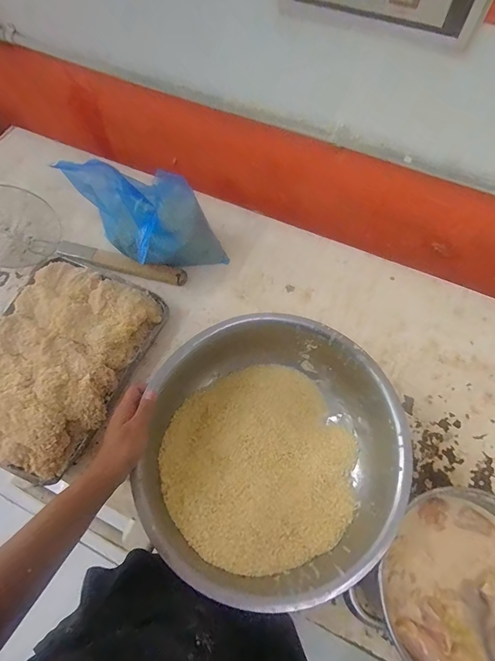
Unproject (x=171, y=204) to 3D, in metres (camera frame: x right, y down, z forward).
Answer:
(-0.137, -0.226, 0.647)

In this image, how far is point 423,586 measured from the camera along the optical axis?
48.0 cm

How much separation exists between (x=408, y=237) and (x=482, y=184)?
0.244 meters

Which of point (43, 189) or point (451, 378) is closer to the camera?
point (451, 378)

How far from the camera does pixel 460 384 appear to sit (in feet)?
2.211

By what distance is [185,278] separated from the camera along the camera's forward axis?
768 millimetres

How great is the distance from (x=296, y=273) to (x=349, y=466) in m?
0.392

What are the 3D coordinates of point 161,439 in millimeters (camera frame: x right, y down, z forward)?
(-136, 172, 570)

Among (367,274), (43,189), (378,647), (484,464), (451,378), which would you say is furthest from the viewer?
(43,189)

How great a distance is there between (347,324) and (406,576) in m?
0.423

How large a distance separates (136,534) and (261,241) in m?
0.608

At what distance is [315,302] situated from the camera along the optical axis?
0.751m

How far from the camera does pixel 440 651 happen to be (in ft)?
1.453

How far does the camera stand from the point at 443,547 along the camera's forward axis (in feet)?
1.644

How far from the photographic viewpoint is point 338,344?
56.0cm

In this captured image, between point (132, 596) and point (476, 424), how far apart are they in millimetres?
601

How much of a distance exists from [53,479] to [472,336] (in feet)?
2.664

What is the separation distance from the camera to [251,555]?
50.3 centimetres

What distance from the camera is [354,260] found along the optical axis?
2.619 ft

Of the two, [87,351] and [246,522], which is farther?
[87,351]

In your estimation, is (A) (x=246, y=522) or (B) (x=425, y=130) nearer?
(A) (x=246, y=522)

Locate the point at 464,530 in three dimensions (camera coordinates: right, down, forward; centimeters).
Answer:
(30.6, 28.1, 50.6)

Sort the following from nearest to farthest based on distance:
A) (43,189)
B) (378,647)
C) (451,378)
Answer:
(378,647)
(451,378)
(43,189)
